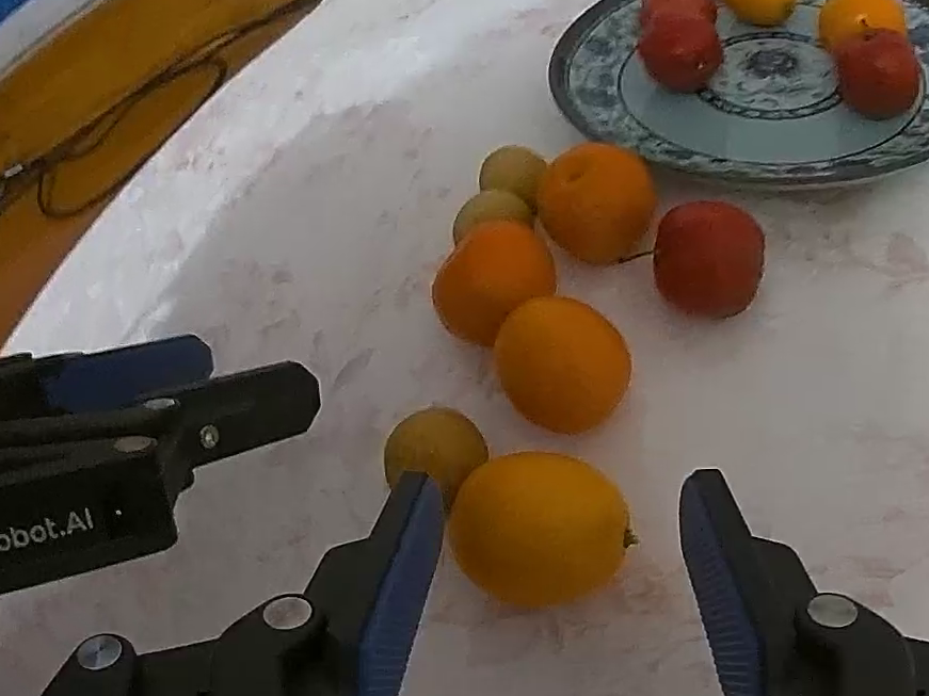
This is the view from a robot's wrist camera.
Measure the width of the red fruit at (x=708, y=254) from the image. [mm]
~29 mm

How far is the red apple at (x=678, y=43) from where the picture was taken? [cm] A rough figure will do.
~22 cm

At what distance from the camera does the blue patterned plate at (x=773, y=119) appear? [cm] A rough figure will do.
~22 cm

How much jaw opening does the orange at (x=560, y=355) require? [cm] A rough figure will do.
~3 cm

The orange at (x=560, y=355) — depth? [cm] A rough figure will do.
~15 cm

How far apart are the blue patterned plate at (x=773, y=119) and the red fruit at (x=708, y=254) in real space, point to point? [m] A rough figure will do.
~0.09 m

